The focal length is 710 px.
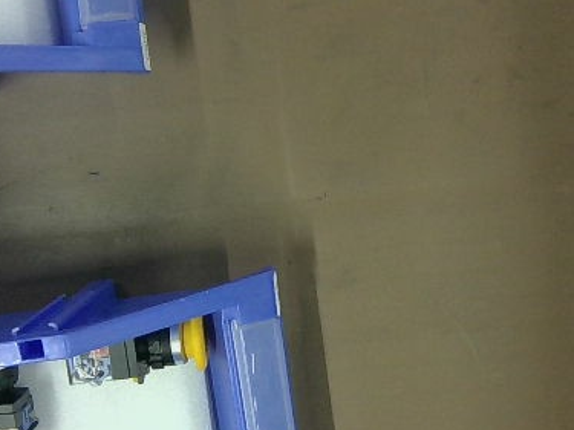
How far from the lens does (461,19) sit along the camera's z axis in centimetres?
42.5

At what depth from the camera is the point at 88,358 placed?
38.9 cm

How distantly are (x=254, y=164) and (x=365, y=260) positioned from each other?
0.298ft

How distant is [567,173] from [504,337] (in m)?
0.110

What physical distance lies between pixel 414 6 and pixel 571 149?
5.10 inches

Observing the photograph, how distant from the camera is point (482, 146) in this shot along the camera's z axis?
0.434 metres

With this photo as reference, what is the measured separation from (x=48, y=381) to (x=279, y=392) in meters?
0.144

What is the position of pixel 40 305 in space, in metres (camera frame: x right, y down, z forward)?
(-0.154, 0.057, 0.441)

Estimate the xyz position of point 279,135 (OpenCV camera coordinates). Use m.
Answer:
(-0.005, -0.048, 0.432)

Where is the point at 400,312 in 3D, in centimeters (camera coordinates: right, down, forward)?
(7.2, 6.2, 44.6)

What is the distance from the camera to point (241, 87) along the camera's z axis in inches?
16.85

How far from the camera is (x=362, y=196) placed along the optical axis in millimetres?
437

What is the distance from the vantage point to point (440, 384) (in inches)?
17.80

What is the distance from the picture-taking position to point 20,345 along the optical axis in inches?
11.87

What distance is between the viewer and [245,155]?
1.420ft

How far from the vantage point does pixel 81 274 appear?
1.441ft

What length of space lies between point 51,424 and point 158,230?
135mm

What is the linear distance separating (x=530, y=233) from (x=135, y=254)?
0.807ft
